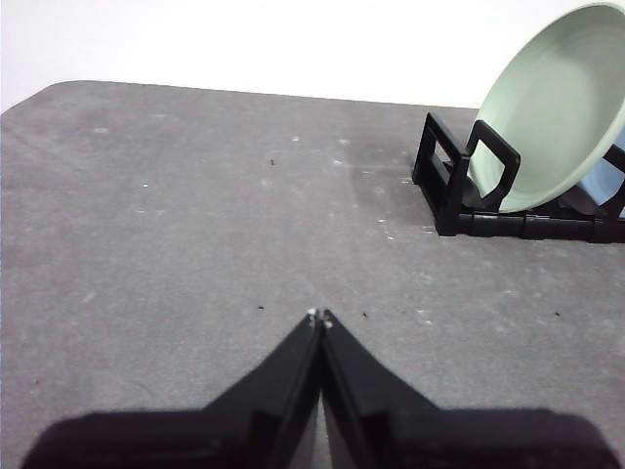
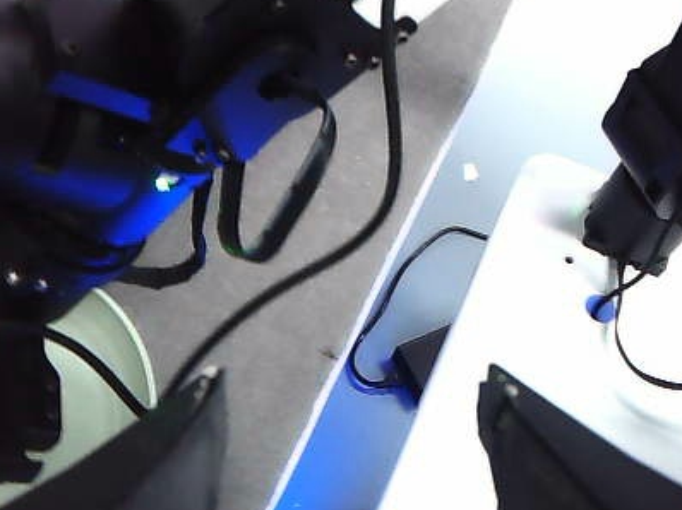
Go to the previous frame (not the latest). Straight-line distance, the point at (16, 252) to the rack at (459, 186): 36.7 cm.
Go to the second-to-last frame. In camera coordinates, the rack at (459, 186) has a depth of 40.3 cm.
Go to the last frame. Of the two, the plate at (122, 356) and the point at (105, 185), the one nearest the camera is the point at (105, 185).
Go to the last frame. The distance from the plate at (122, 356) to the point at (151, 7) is 25.4 cm.
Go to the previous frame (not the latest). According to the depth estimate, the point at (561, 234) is 43.4 cm from the camera.
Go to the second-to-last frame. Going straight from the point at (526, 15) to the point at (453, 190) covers 50.2 cm.
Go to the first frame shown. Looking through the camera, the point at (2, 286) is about 30.4 cm away.
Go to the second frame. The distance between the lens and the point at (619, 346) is 48.1 cm.
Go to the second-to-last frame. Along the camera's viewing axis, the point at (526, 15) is 72.8 cm out.
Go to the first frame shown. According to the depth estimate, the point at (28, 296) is 30.0 cm from the camera.
